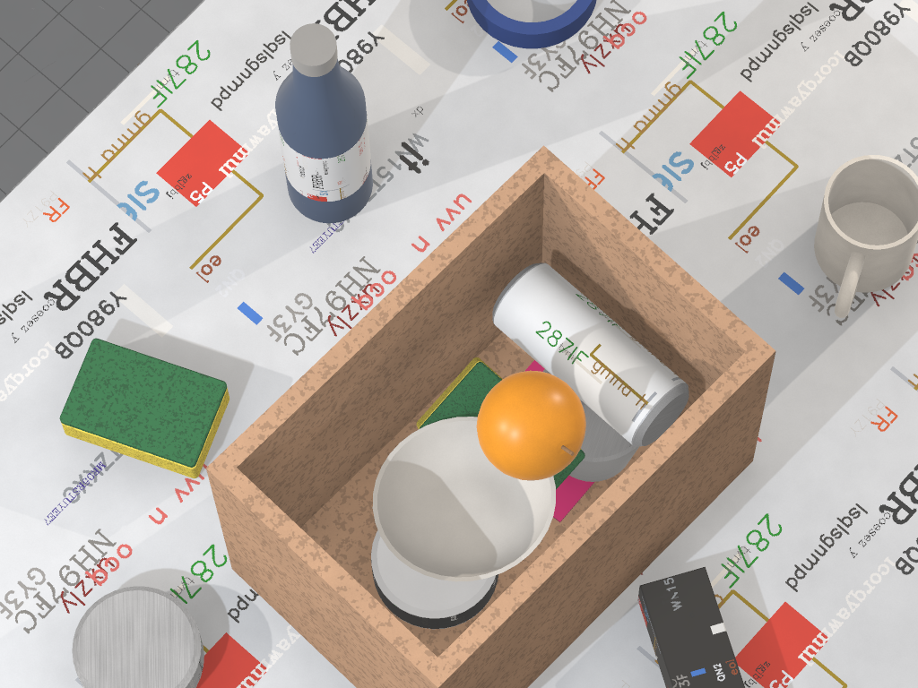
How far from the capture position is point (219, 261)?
246.3 cm

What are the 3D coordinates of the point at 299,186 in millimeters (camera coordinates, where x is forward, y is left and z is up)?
(2425, 109, 108)

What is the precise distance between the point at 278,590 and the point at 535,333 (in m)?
0.237

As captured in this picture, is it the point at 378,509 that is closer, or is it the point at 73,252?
the point at 378,509

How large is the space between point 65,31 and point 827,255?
3.849 feet

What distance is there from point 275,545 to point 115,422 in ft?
0.791

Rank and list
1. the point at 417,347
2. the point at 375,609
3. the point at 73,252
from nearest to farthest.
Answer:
1. the point at 375,609
2. the point at 417,347
3. the point at 73,252

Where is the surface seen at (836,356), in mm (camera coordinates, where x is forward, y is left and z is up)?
(2433, -259, -9)

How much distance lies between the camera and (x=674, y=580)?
2.342 metres

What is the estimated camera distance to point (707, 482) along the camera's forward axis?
233.5cm

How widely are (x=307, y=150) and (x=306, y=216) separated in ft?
0.407

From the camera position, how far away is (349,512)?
7.862 ft

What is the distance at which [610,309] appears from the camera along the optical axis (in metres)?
2.353

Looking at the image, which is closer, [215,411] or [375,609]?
[375,609]

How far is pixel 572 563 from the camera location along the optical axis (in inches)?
85.73

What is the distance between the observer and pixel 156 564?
2.389 m

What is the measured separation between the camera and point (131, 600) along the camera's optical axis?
2.344m
